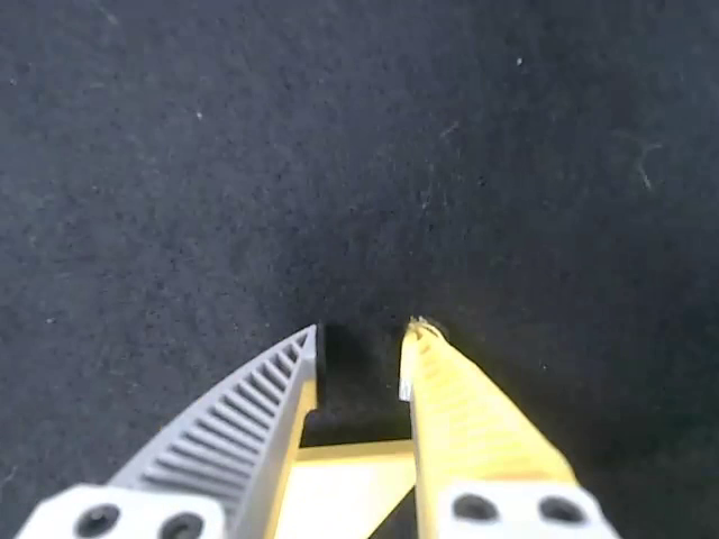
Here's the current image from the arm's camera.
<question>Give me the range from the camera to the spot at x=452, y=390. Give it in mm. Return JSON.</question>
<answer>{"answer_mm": 101}</answer>
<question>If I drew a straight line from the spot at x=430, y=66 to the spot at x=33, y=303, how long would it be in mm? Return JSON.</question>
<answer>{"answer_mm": 100}</answer>
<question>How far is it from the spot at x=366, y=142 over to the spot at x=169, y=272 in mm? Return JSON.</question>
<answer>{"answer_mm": 52}</answer>
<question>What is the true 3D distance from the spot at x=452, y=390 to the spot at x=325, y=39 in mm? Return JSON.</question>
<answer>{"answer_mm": 75}</answer>
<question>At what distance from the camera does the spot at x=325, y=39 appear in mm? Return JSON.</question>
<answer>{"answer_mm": 105}</answer>
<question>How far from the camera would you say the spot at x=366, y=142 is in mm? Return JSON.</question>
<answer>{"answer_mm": 108}</answer>
